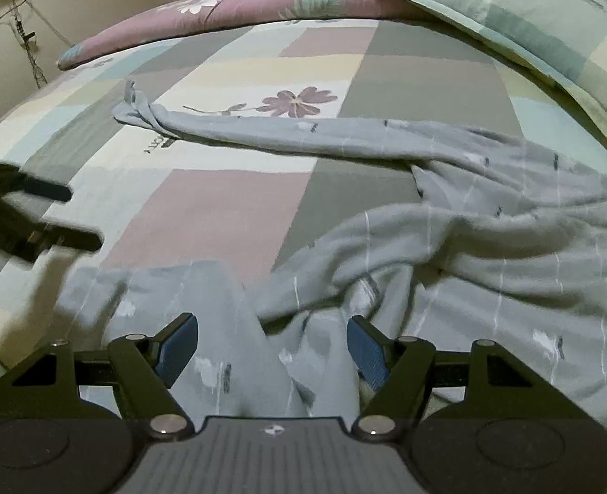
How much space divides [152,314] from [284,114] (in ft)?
1.062

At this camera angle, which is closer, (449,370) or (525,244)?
(449,370)

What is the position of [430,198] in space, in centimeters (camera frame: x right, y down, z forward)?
(11.0, -4.1, 29.0)

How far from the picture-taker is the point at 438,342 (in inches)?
8.29

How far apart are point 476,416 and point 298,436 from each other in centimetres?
3.4

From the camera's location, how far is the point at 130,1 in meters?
1.848

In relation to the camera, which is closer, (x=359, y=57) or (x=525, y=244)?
(x=525, y=244)

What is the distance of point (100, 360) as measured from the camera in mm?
79

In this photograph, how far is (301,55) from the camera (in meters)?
0.608

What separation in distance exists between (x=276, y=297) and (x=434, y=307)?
0.354 ft

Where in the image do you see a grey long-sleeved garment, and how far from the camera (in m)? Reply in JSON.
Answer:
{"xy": [498, 246], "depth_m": 0.232}

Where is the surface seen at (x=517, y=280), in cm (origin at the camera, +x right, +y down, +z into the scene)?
(15.8, 2.5, 22.6)

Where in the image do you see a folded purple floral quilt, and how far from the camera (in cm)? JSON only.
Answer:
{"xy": [238, 9], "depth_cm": 83.7}

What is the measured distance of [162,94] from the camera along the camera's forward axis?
0.579 meters

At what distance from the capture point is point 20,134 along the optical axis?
646mm

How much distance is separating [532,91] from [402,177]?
1.124ft

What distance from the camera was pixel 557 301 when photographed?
0.211 m

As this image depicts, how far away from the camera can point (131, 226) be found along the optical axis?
0.335 m

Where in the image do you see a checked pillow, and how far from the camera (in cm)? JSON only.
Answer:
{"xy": [537, 23], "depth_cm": 39.6}

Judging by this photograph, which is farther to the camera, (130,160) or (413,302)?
(130,160)

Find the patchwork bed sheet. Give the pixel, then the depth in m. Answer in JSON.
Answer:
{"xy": [201, 208], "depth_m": 0.339}
